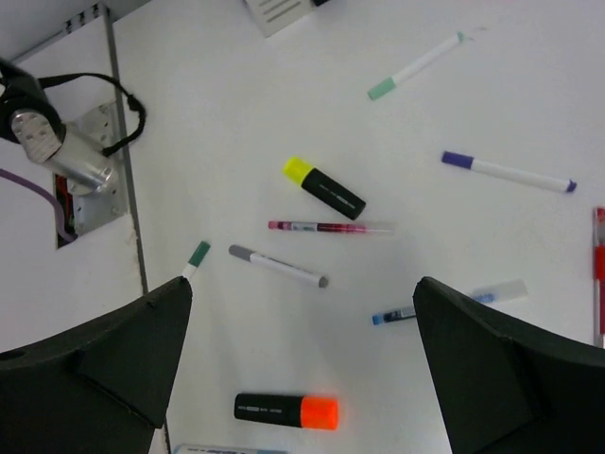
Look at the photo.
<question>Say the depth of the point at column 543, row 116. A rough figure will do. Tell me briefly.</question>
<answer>Around 371 mm.</answer>
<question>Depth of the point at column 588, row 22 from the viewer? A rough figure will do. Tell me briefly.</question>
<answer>Approximately 385 mm.</answer>
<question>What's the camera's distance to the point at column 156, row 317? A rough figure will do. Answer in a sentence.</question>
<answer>I'd estimate 114 mm.</answer>
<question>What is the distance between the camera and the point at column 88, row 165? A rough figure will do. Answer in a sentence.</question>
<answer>It's 490 mm away.</answer>
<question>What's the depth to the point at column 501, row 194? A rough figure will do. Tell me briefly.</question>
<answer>Depth: 362 mm.</answer>
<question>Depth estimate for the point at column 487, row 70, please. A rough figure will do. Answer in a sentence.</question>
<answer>I'd say 404 mm.</answer>
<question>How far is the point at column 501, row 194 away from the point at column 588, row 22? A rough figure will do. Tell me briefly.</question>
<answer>Estimated: 210 mm.</answer>
